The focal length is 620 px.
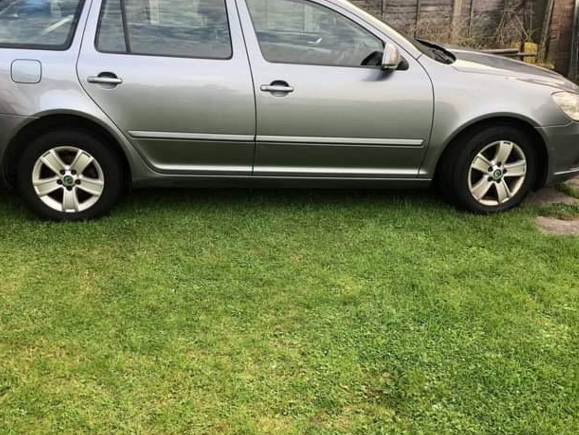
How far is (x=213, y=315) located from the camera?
128 inches

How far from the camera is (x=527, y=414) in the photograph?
2676 millimetres

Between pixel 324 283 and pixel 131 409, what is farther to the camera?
pixel 324 283

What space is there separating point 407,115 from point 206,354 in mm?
2275

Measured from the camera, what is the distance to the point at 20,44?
4.01 meters

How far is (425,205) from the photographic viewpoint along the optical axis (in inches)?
188

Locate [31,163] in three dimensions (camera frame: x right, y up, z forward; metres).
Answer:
(-1.75, 0.37, 4.11)

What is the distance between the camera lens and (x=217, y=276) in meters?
3.64

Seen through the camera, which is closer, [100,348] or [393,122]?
[100,348]

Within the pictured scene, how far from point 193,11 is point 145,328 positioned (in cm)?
226

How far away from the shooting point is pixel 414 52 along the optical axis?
4375 mm

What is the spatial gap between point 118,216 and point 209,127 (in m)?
0.93

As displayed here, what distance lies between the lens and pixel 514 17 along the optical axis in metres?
9.85

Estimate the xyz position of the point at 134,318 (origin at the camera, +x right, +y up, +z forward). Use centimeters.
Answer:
(-80, -52, 320)

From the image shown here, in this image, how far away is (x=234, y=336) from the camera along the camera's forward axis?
309 cm

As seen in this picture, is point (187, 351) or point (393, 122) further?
point (393, 122)

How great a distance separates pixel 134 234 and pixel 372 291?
1.64m

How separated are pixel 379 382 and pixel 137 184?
2334mm

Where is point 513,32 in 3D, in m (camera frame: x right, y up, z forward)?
(3.52, 2.92, 9.86)

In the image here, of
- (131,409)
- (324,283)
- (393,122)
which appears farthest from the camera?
(393,122)

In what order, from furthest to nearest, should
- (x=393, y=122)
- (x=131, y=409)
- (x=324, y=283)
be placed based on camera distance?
(x=393, y=122) > (x=324, y=283) > (x=131, y=409)

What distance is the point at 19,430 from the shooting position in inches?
96.5

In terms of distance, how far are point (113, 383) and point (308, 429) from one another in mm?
874
